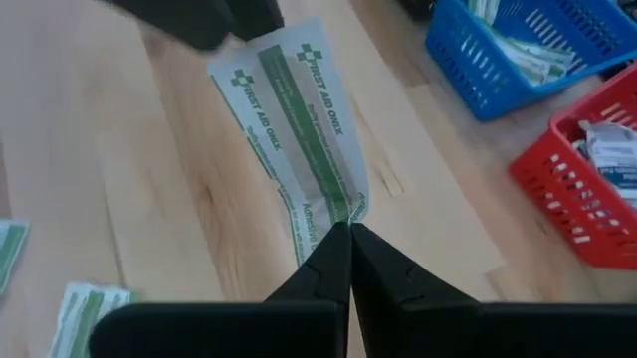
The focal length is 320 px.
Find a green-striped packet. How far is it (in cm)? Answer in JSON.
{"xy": [90, 301], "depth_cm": 16.0}
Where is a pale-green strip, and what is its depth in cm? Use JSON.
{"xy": [271, 56], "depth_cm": 10.1}
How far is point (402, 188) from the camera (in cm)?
22.6
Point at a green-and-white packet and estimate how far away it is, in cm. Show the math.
Location: (277, 79)
Opposite edges: (259, 159), (351, 116)
Apparent span = sqrt((351 - 259)**2 + (159 - 116)**2) = 102 px
True span ~ 3.6 cm
Distance from the camera = focal length * true span / apparent span = 320 * 3.6 / 102 = 11.3 cm
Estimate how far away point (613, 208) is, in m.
0.19
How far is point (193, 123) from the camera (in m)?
0.21
